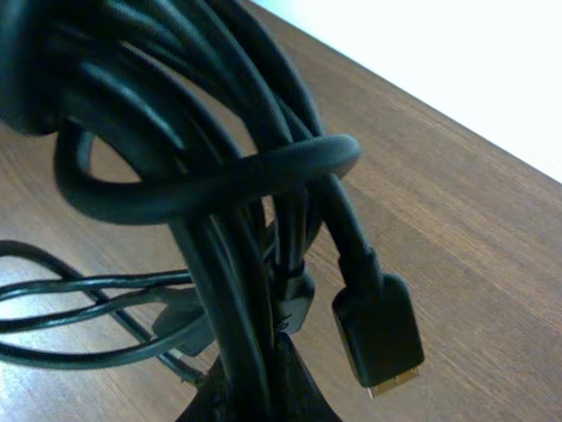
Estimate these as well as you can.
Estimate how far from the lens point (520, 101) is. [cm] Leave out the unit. 39.5
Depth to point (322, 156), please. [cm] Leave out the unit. 6.6
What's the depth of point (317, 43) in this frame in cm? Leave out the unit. 53.3
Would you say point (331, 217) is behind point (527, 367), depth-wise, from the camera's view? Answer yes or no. No
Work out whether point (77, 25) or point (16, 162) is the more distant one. point (16, 162)
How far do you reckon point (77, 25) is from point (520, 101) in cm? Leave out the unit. 44.2
